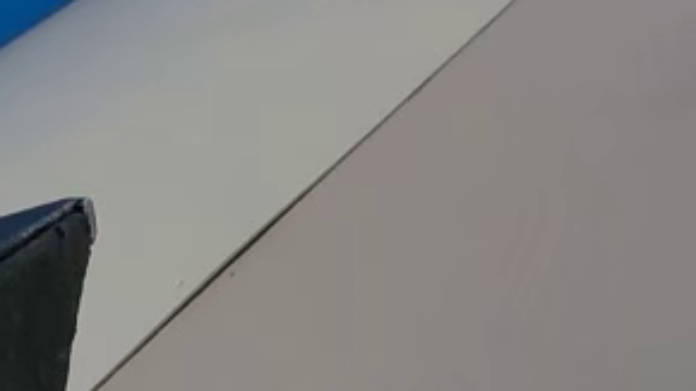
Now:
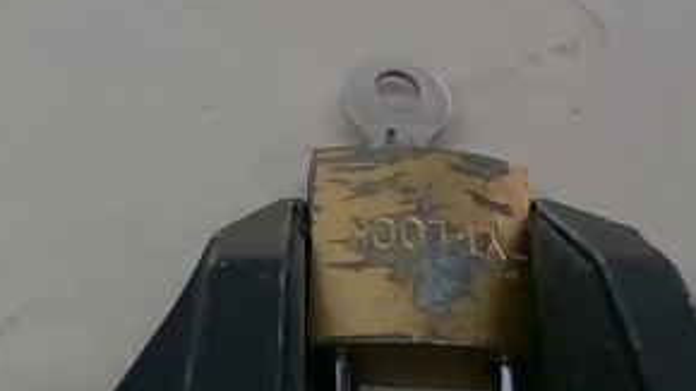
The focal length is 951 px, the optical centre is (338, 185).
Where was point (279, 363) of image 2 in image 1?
on the gripper
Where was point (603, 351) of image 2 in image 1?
on the gripper
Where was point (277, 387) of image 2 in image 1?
on the gripper
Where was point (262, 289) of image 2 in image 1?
on the gripper
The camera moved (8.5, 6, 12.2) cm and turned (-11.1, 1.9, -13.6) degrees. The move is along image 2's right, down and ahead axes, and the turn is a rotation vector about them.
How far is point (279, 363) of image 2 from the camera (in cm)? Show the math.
Match in image 1: it moves with the camera, so can't triangulate
Depth by eye: about 6.7 cm
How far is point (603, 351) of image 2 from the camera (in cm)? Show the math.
Match in image 1: it moves with the camera, so can't triangulate
Depth by eye: about 7.1 cm
